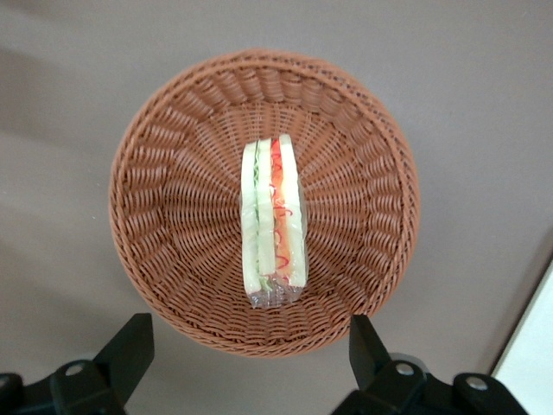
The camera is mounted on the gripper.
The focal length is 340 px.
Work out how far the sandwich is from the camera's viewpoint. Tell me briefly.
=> 26.8cm, roughly.
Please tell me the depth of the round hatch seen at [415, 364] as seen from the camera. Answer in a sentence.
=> I can't answer that: there isn't a round hatch in the photo.
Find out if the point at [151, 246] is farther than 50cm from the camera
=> no
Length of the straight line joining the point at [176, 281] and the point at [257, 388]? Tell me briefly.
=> Straight line: 17.1cm.
